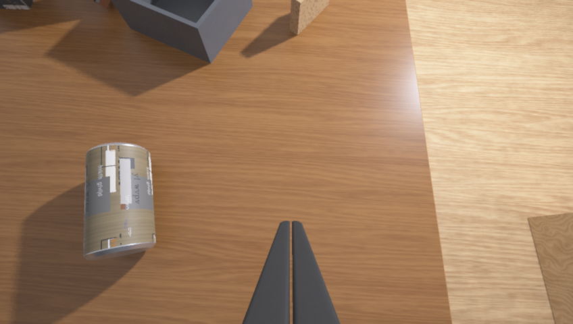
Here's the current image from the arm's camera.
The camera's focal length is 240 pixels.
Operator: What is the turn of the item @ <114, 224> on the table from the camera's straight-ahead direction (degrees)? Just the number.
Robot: 18
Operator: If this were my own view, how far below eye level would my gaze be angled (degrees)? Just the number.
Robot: 71
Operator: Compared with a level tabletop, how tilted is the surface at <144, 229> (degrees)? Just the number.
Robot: 71
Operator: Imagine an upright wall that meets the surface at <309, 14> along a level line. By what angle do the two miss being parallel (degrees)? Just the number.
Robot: 0
